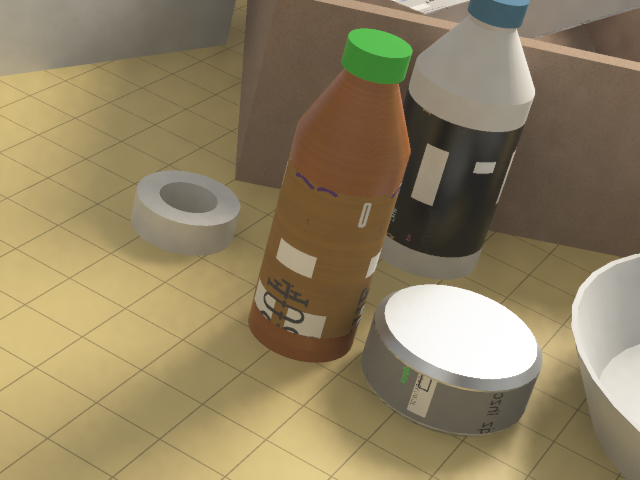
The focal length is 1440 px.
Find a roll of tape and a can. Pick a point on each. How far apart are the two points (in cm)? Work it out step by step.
Roll of tape: pixel (177, 226), depth: about 75.6 cm
Can: pixel (451, 360), depth: about 67.5 cm
Difference across the image: about 15.1 cm
Depth difference = 75.6 - 67.5 = 8.1 cm
Straight-line distance = sqrt(difference across the image^2 + depth difference^2) = sqrt(15.1^2 + 8.1^2) = 17.1 cm
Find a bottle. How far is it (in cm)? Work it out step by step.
Pixel: (335, 205)
Edge pixels: (295, 359), (382, 31)
Apparent span = sqrt((382 - 295)^2 + (359 - 31)^2) = 339 px
Real span: about 16.6 cm
Depth = focal length * real span / apparent span = 1440 * 16.6 / 339 = 70.5 cm
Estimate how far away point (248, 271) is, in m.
0.766
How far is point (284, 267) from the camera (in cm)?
68.8
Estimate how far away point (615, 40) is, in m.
1.122
